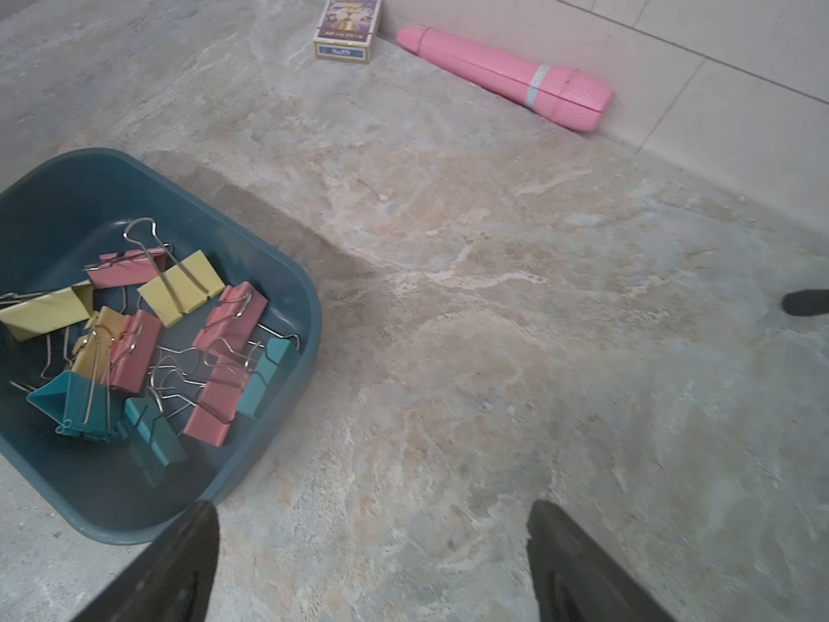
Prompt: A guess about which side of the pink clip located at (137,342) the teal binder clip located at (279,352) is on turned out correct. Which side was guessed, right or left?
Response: right

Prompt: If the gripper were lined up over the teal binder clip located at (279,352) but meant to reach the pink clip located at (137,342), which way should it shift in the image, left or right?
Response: left

